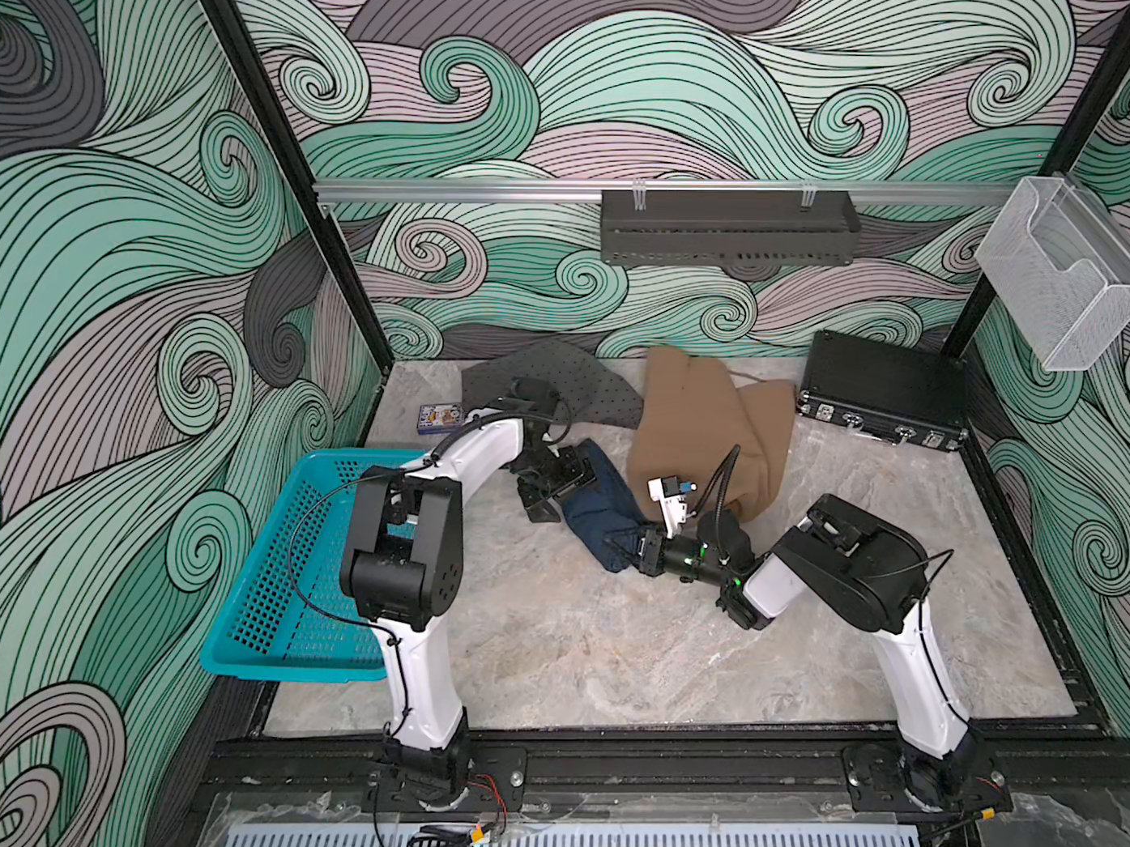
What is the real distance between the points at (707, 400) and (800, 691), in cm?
52.7
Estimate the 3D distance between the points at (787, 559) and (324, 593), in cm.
72.5
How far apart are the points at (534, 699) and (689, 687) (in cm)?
21.7
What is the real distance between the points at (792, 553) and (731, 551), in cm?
17.6
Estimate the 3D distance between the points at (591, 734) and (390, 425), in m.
0.672
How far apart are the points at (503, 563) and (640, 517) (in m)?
0.233
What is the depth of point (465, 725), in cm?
68.0
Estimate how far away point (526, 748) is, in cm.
77.2
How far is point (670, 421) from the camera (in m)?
1.099
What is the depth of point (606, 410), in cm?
110.4
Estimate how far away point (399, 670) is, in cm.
57.6
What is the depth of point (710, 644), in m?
0.868
